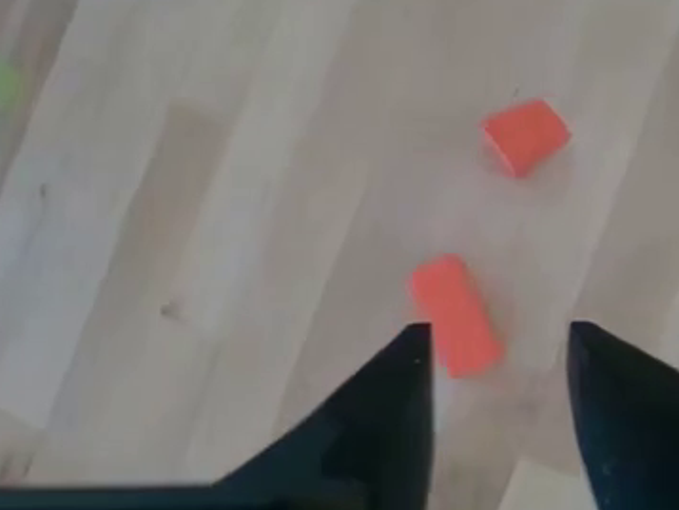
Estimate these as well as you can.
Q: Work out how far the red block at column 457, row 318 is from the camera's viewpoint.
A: It's about 32.6 cm away.
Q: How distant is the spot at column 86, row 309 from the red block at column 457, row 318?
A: About 24.5 cm apart.
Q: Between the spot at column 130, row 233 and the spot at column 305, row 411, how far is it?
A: roughly 16.3 cm
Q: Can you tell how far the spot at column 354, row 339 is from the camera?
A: That's 37.1 cm.
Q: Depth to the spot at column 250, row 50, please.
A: I'd estimate 41.1 cm.
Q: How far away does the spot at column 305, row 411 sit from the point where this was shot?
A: 37.6 cm from the camera.
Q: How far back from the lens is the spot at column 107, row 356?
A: That's 41.9 cm.
